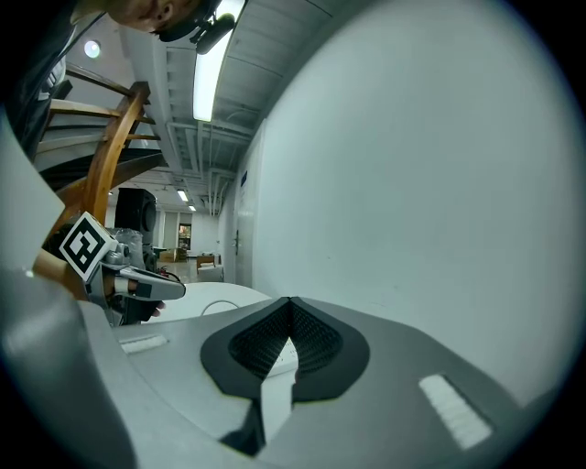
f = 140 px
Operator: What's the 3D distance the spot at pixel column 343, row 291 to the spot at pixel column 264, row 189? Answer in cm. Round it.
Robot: 79 cm
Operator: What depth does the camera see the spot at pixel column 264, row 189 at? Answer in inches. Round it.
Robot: 36 in
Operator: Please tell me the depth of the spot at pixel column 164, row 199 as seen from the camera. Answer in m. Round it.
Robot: 3.03 m
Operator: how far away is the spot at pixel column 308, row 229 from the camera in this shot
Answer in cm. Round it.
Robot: 50 cm
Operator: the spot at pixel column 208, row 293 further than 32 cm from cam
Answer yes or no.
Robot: Yes
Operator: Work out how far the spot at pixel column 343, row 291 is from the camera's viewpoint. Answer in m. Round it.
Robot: 0.35 m
